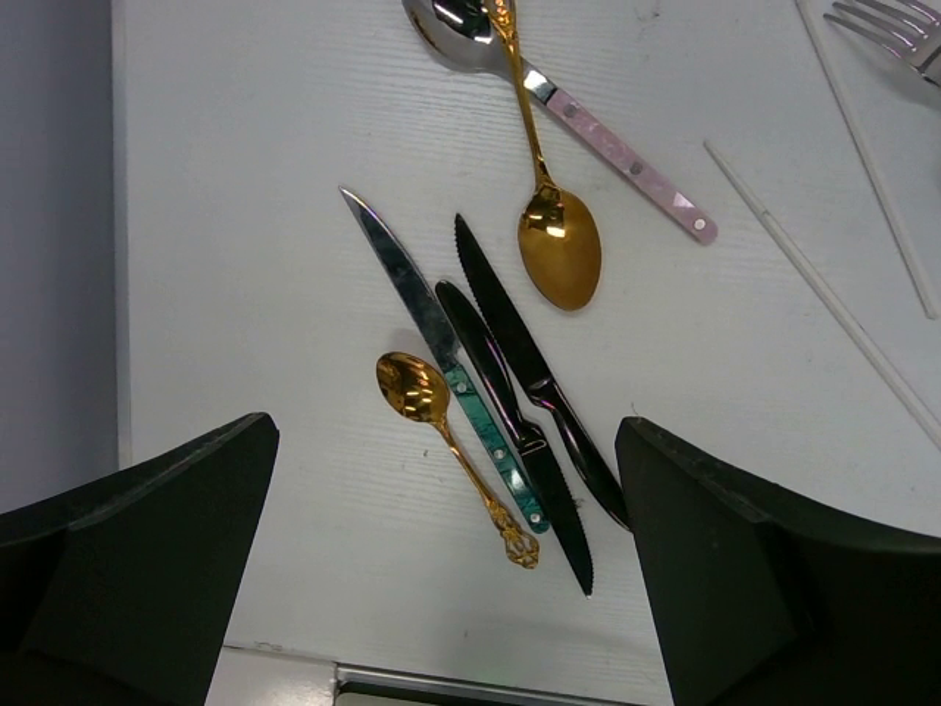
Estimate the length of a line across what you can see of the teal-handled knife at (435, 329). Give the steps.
Physical size ≈ 22.2 cm
Endpoints: (363, 200), (547, 529)
Size in pixels = √((547 − 363)² + (529 − 200)²) = 377 px
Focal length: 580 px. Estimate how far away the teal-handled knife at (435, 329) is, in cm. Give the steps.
Distance = focal length × physical size / size in pixels = 580 × 22.2 / 377 = 34.2 cm
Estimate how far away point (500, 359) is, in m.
0.335
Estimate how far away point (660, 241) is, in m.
0.317
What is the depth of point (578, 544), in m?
0.353
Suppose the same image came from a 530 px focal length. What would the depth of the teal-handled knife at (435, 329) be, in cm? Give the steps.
Distance = focal length × physical size / size in pixels = 530 × 22.2 / 377 = 31.2 cm
